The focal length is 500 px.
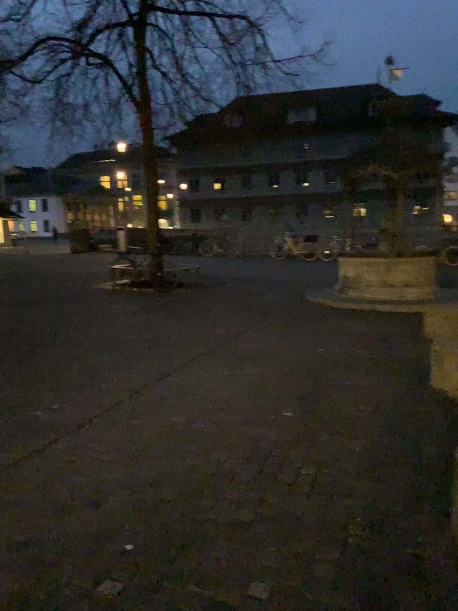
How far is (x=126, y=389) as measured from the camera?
4.17 metres

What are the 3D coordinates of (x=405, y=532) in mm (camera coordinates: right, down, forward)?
(777, 1021, 2189)

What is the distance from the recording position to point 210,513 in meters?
2.34

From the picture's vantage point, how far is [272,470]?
277cm

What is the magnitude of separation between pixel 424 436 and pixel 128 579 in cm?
212

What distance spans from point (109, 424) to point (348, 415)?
168 cm

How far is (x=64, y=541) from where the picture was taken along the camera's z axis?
6.94 feet

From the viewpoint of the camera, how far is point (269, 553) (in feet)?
6.71

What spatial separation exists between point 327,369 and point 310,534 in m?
2.64

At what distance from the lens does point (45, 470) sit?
2748mm

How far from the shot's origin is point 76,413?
142 inches

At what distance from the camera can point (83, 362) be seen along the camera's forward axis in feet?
16.1

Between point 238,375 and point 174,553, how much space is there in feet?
8.58

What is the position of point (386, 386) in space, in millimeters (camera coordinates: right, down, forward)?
(1337, 741, 4219)

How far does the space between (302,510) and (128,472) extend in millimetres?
970

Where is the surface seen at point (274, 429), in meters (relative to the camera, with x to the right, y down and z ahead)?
(0.31, 0.88, 3.35)

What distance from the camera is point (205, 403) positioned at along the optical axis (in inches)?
152
